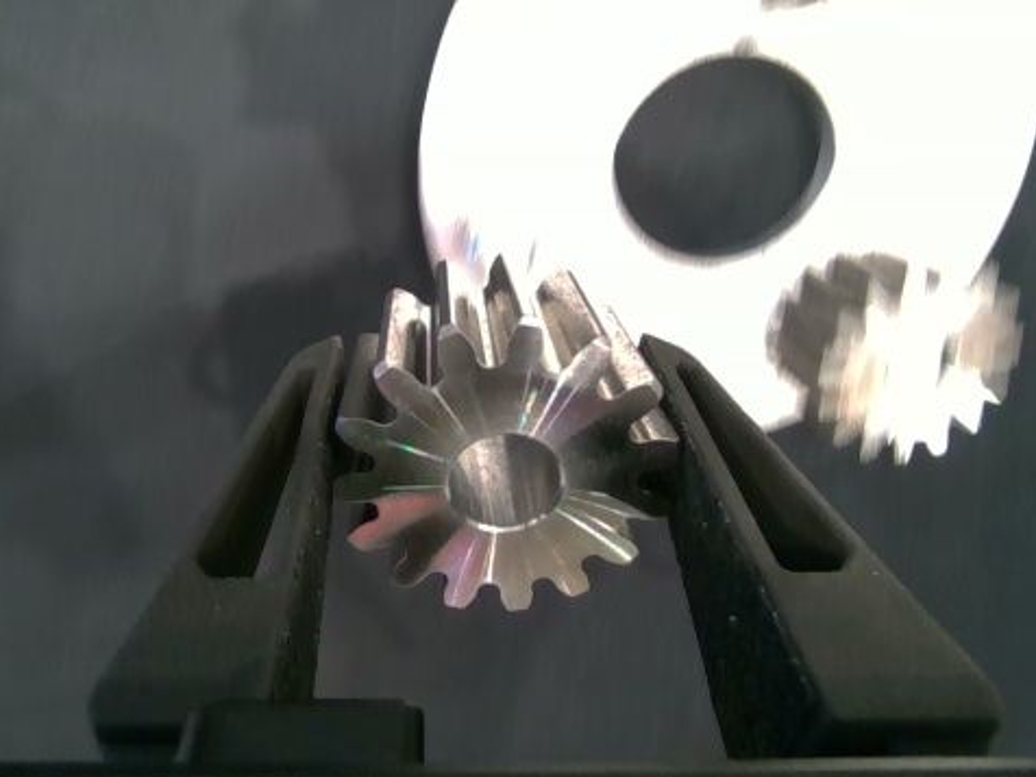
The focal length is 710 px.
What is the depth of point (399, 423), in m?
0.099
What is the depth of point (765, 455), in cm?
9.2
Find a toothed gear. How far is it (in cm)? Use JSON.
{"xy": [508, 449], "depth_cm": 10.1}
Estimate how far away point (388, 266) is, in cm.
17.6
